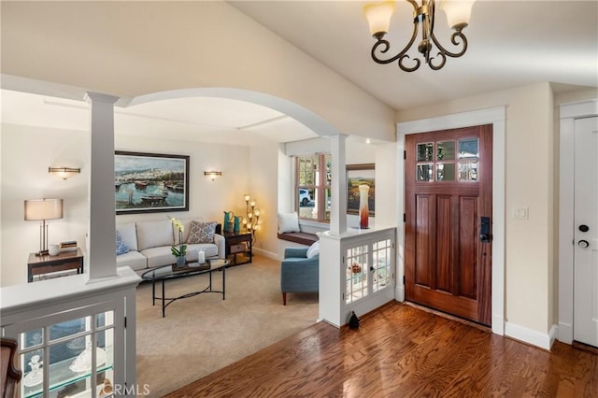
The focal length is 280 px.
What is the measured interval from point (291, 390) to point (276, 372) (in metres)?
0.24

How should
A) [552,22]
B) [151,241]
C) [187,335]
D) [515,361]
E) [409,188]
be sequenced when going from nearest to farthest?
[552,22], [515,361], [187,335], [409,188], [151,241]

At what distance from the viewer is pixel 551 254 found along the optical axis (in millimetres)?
2662

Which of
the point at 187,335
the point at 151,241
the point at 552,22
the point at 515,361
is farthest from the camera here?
the point at 151,241

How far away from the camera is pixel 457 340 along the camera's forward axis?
2.67m

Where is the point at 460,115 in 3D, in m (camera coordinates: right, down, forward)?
(1.71, -0.89, 3.01)

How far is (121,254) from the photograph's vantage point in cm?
430

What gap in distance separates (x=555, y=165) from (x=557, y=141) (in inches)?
9.1

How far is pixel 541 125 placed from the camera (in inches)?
99.0

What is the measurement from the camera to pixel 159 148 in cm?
519

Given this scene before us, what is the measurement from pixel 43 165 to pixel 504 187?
579 cm

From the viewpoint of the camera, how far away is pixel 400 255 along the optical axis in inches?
141

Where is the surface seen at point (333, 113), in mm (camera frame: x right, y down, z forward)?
(338, -847, 2805)

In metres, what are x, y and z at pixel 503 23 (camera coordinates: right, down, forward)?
(1.32, -1.13, 1.82)

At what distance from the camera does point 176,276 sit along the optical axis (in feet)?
11.9

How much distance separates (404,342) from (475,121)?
90.7 inches

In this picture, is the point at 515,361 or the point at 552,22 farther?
the point at 515,361

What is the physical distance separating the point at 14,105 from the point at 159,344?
3.26 meters

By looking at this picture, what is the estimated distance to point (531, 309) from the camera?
261 centimetres

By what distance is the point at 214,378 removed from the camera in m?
2.17

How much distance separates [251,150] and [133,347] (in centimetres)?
513

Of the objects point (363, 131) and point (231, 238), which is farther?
point (231, 238)

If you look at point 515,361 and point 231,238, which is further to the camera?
point 231,238
